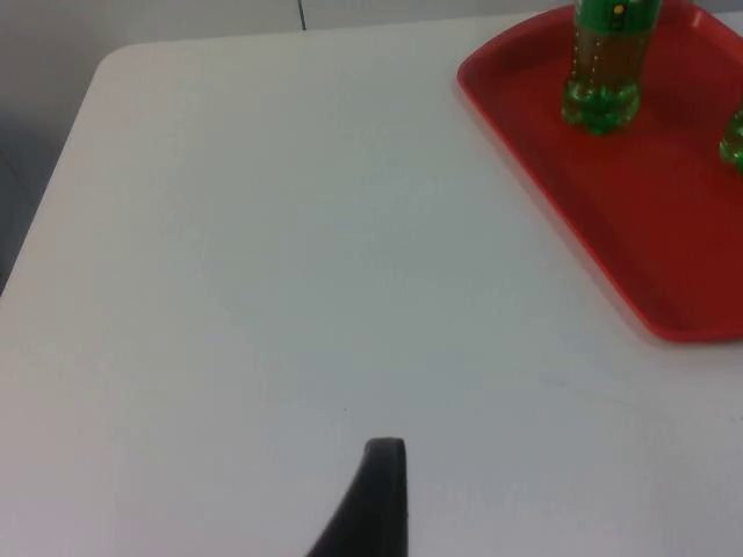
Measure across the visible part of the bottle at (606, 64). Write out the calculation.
True size ≈ 5.3 cm
Opposite edges: (572, 59), (641, 69)
Size in the image = √((641 - 572)² + (69 - 59)²) = 70 px
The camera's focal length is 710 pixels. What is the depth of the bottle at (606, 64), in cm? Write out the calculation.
Distance from the camera = focal length · true size / size in the image = 710 · 5.3 / 70 = 53.8 cm
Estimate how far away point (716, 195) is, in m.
0.542
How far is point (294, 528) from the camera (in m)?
0.403
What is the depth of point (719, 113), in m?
0.603
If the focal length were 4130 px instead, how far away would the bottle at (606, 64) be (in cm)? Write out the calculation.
Distance from the camera = focal length · true size / size in the image = 4130 · 5.3 / 70 = 312.7 cm
